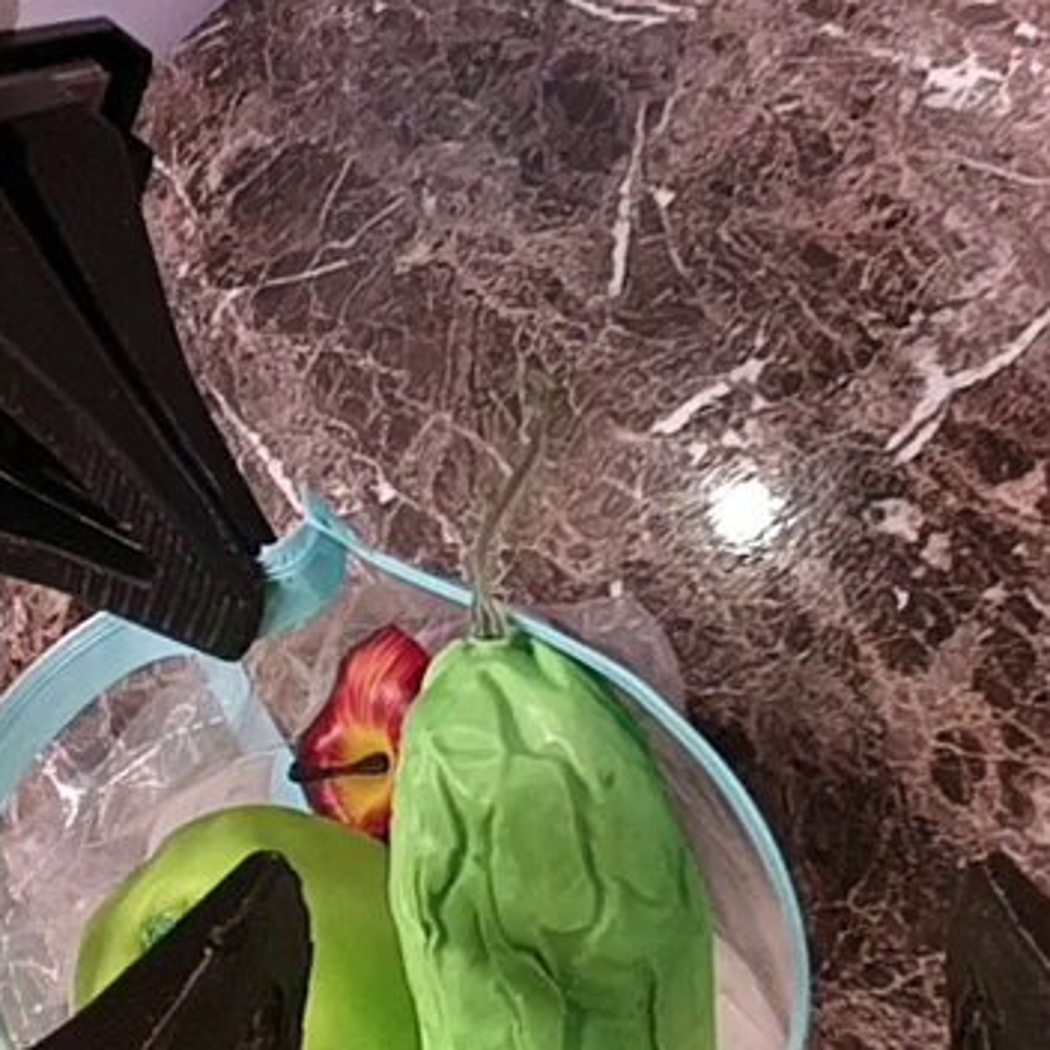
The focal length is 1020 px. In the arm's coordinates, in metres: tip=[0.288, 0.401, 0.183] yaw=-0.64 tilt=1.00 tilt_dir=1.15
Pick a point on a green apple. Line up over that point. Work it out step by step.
Green apple: pixel (359, 1021)
Spot straight below the gripper: (845, 911)
Offset right in the picture ≈ -0.055 m
Offset up in the picture ≈ -0.018 m
Picture right, in the arm's axes = (cos(yaw), sin(yaw)) = (cos(-0.64), sin(-0.64)) = (0.802, -0.597)
Picture up, in the arm's axes = (-sin(yaw), cos(yaw)) = (0.597, 0.802)
Move = offset right × picture right + offset up × picture up = -0.055 × (0.802, -0.597) + (-0.018) × (0.597, 0.802) = (-0.055, 0.018) m
Goal = tip + move = (0.288, 0.401) + (-0.055, 0.018) = (0.233, 0.419) m
Length of the move = √((-0.055)² + 0.018²) = 0.058 m
Lined up already (within 0.02 m)? 0.058 ≥ 0.02, so no
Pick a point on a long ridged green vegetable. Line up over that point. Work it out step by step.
Long ridged green vegetable: pixel (544, 872)
Spot straight below the gripper: (845, 911)
Offset right in the picture ≈ -0.014 m
Offset up in the picture ≈ 0.006 m
Picture right, in the arm's axes = (cos(yaw), sin(yaw)) = (cos(-0.64), sin(-0.64)) = (0.802, -0.597)
Picture up, in the arm's axes = (-sin(yaw), cos(yaw)) = (0.597, 0.802)
Move = offset right × picture right + offset up × picture up = -0.014 × (0.802, -0.597) + 0.006 × (0.597, 0.802) = (-0.008, 0.013) m
Goal = tip + move = (0.288, 0.401) + (-0.008, 0.013) = (0.280, 0.414) m
Length of the move = √((-0.008)² + 0.013²) = 0.015 m
Lined up already (within 0.02 m)? 0.015 < 0.02, so yes
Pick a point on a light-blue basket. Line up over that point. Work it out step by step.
Light-blue basket: pixel (79, 669)
Spot straight below the gripper: (845, 911)
Offset right in the picture ≈ -0.097 m
Offset up in the picture ≈ 0.032 m
Picture right, in the arm's axes = (cos(yaw), sin(yaw)) = (cos(-0.64), sin(-0.64)) = (0.802, -0.597)
Picture up, in the arm's axes = (-sin(yaw), cos(yaw)) = (0.597, 0.802)
Move = offset right × picture right + offset up × picture up = -0.097 × (0.802, -0.597) + 0.032 × (0.597, 0.802) = (-0.059, 0.084) m
Goal = tip + move = (0.288, 0.401) + (-0.059, 0.084) = (0.229, 0.485) m
Length of the move = √((-0.059)² + 0.084²) = 0.103 m
Lined up already (within 0.02 m)? 0.103 ≥ 0.02, so no
